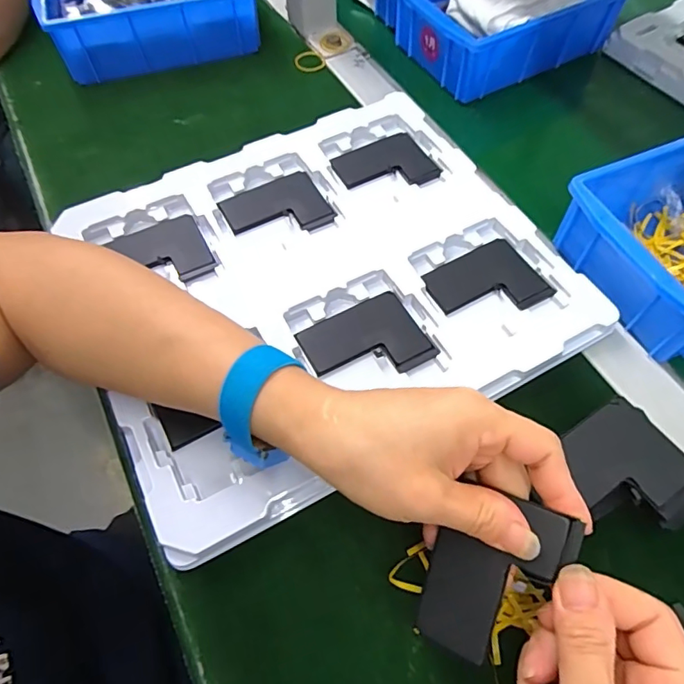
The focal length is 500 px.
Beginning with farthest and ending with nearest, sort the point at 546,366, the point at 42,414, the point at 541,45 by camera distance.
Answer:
the point at 42,414, the point at 541,45, the point at 546,366

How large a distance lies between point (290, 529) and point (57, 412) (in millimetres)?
993

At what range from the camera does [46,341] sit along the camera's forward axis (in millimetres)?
268

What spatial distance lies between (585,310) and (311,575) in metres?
0.245

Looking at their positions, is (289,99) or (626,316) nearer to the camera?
(626,316)

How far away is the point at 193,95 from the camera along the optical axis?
1.563ft

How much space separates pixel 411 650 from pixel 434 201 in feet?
1.010

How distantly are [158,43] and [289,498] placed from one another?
44.2cm

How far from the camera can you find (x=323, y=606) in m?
0.270

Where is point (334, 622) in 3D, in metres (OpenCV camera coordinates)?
(-0.004, 0.150, 0.266)

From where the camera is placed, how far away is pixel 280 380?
0.786 feet

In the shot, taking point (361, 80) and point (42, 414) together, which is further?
point (42, 414)

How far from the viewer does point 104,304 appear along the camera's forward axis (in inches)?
10.15

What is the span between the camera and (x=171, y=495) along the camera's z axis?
0.911 ft

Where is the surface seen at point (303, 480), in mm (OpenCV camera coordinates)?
(-22, 78, 282)

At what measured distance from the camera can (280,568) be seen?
0.915ft

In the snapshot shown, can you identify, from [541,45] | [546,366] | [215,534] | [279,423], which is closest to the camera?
[279,423]

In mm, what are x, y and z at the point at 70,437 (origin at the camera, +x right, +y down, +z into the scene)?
(-579, 204, 1066)

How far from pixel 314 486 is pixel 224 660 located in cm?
9.7

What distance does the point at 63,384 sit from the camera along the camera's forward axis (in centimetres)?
110.8

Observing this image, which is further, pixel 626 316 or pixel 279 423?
pixel 626 316

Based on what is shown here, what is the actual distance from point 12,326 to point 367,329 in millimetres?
208

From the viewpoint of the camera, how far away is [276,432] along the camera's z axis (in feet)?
0.770
